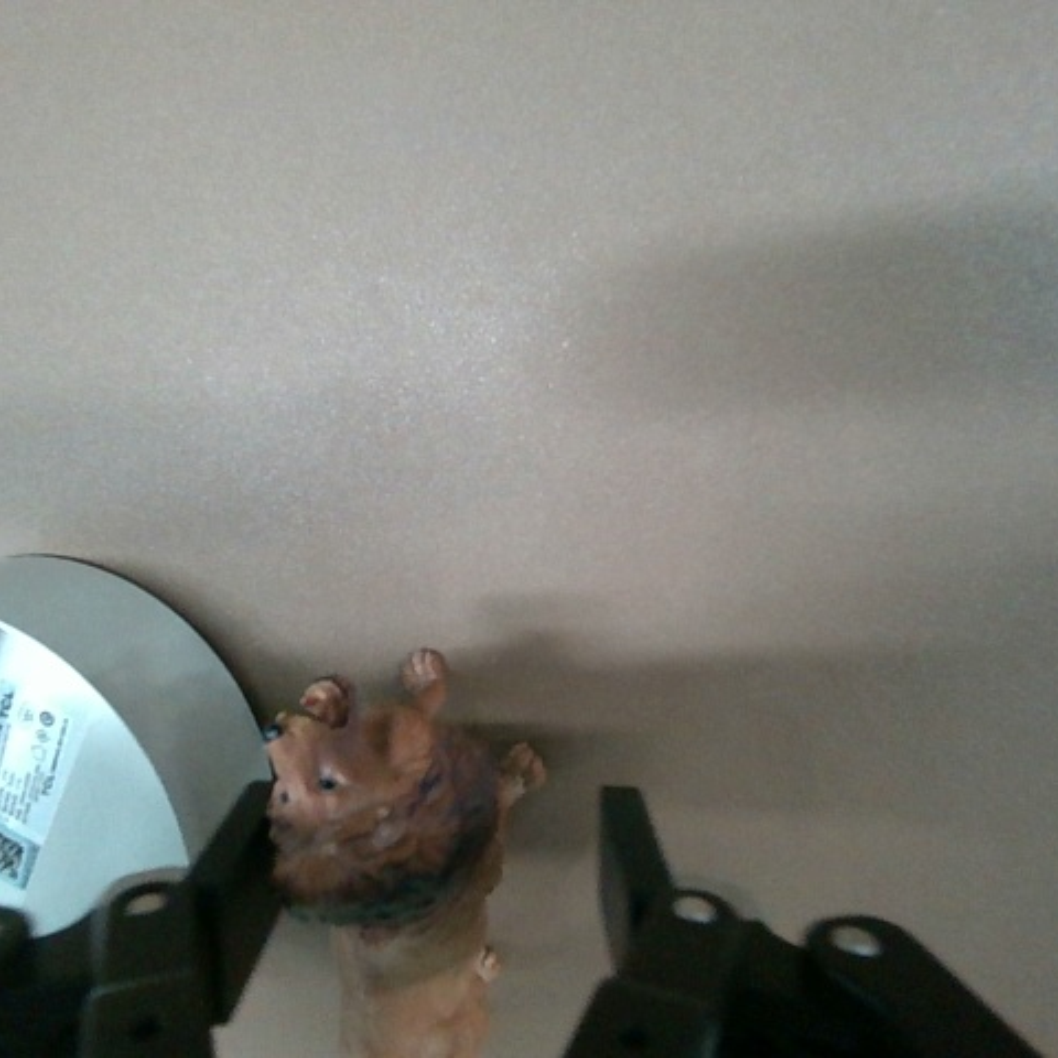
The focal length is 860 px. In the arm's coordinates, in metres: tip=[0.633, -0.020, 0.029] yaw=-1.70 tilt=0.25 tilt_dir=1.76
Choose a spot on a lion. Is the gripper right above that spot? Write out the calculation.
Lion: pixel (389, 803)
Going straight down, the gripper lands at: (442, 861)
Offset right in the image ≈ 0.003 m
Offset up in the image ≈ 0.029 m
Image right, in the arm's axes = (cos(yaw), sin(yaw)) = (cos(-1.70), sin(-1.70)) = (-0.129, -0.992)
Image up, in the arm's axes = (-sin(yaw), cos(yaw)) = (0.992, -0.129)
Move = offset right × image right + offset up × image up = 0.003 × (-0.129, -0.992) + 0.029 × (0.992, -0.129) = (0.028, -0.007) m
Target = tip + move = (0.633, -0.020) + (0.028, -0.007) = (0.661, -0.027) m
Length of the move = √(0.028² + (-0.007)²) = 0.029 m
Lined up (within 0.02 m)? 0.029 ≥ 0.02, so no
